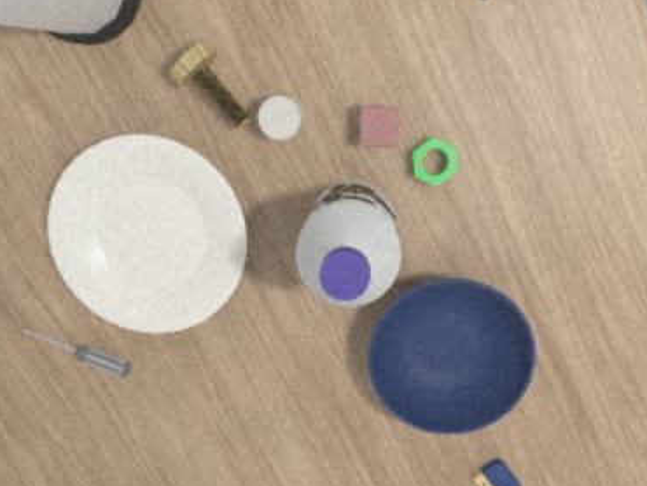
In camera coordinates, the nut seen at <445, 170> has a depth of 55.6cm.
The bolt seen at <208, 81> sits 54.5cm from the camera.
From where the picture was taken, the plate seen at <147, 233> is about 59.4cm away.
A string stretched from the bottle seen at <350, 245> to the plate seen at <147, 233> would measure 23.0cm.
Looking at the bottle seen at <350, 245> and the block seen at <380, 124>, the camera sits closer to the bottle.
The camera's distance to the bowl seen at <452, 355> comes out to 59.7cm.
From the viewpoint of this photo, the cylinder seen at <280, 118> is 54.0cm away.
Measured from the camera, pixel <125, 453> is 64.2cm away.
